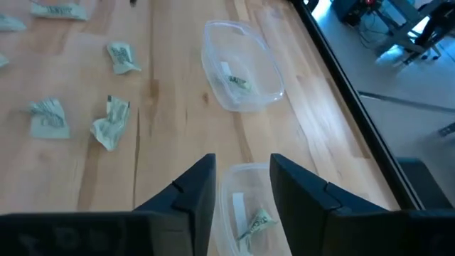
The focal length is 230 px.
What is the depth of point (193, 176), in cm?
8.1
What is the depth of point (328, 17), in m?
3.054
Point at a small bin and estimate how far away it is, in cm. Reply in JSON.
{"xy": [239, 61], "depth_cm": 37.6}
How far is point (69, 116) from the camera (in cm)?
23.0
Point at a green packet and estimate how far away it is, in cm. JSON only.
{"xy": [121, 50], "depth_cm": 30.0}
